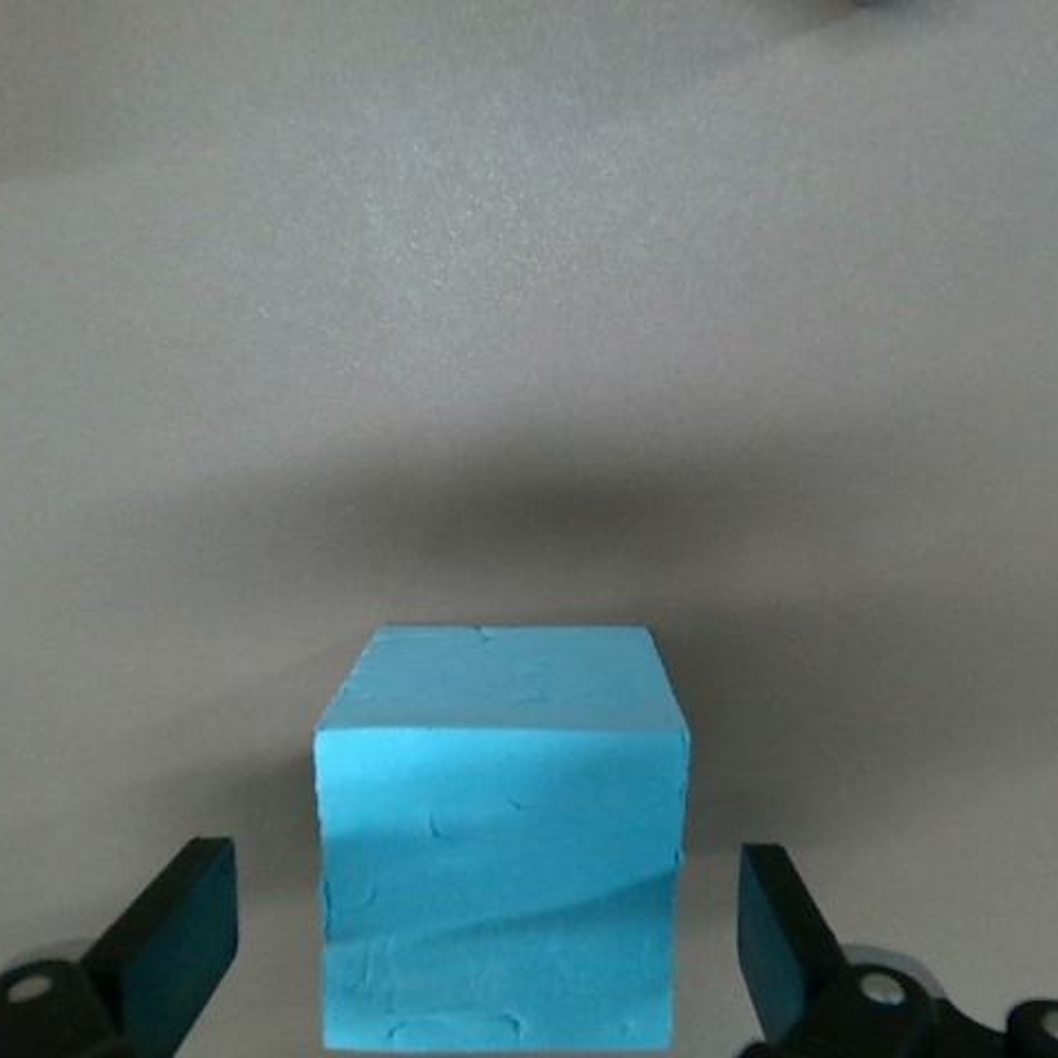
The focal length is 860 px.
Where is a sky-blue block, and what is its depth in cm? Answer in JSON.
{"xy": [505, 765], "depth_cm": 13.5}
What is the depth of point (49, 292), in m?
0.175
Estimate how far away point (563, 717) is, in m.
0.141
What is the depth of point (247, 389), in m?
0.180
